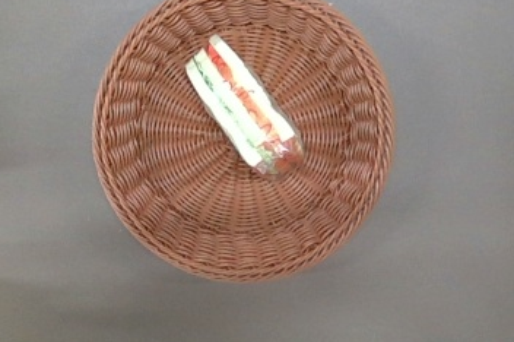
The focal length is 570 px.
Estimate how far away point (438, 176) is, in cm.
61.3
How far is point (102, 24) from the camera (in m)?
0.582
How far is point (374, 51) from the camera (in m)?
0.587
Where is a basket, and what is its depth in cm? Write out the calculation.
Location: (225, 222)
Edge pixels: (150, 249), (335, 12)
Span in the image = √((335 - 150)² + (249 - 12)²) = 301 px
True span ≈ 29.2 cm
Distance from the camera = focal length · true span / span in the image = 570 · 29.2 / 301 = 55.3 cm
